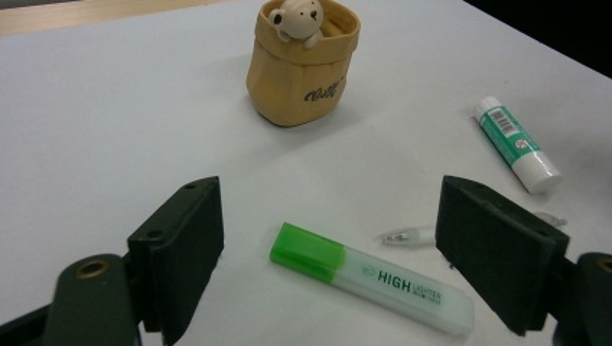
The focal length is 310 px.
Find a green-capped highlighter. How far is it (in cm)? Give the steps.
Location: (371, 277)
Edges: (274, 240), (474, 319)
Span in pixels = √((474 − 274)² + (319 − 240)²) = 215 px
Physical span ≈ 12.1 cm
Distance = focal length × physical span ÷ span in pixels = 310 × 12.1 ÷ 215 = 17.4 cm
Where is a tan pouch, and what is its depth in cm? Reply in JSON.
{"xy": [303, 61], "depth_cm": 21.6}
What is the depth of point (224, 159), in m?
0.231
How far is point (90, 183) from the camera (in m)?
0.201
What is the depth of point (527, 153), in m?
0.256
